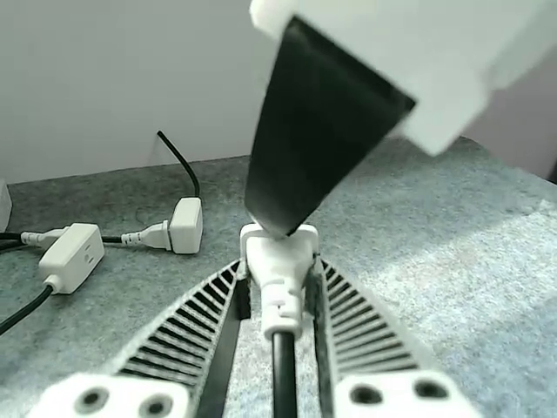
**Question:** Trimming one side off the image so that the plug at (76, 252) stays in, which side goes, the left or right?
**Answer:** right

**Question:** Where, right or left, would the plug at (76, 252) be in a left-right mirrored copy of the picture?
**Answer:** right

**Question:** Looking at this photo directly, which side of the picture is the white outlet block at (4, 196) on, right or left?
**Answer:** left

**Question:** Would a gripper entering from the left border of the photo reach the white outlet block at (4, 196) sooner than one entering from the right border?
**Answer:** yes

